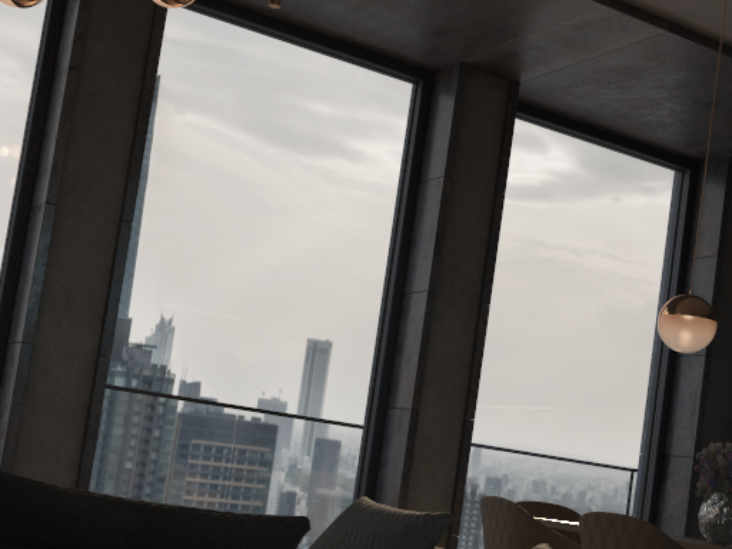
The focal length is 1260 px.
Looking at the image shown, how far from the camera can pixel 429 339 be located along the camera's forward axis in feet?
21.0

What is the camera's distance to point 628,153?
743 cm

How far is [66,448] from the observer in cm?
550

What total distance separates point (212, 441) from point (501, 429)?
1.67m

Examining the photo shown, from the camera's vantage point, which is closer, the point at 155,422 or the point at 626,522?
the point at 626,522

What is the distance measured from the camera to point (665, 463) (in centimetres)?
733

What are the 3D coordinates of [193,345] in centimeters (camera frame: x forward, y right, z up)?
(609, -82, -34)

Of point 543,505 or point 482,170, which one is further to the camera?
point 482,170

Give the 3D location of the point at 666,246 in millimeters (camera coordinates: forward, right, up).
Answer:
(7529, 1814, 170)

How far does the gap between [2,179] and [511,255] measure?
272 cm

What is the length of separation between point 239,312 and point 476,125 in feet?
5.20

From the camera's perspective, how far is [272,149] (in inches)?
250

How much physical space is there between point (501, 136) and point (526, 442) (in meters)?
1.69

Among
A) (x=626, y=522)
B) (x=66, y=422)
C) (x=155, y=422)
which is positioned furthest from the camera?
(x=155, y=422)

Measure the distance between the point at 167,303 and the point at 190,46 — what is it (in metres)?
1.23

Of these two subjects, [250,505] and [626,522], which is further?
[250,505]

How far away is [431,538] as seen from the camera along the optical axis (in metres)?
3.34

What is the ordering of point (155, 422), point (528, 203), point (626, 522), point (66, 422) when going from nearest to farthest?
1. point (626, 522)
2. point (66, 422)
3. point (155, 422)
4. point (528, 203)

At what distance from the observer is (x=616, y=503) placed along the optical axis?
23.7ft

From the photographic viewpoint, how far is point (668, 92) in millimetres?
6499

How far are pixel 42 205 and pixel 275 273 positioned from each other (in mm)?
1234

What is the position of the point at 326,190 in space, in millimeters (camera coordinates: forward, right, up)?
(6480, -194, 419)

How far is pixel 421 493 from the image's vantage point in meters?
6.30
